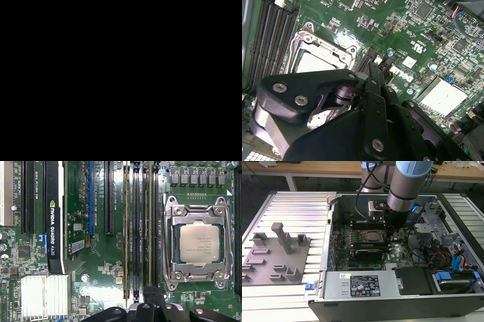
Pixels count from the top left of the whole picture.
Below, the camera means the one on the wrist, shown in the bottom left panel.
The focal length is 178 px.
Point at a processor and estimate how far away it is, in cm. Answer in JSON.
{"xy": [199, 243], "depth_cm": 18.8}
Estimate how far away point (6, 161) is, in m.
0.169
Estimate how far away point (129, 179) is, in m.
0.188
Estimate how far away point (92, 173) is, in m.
0.185
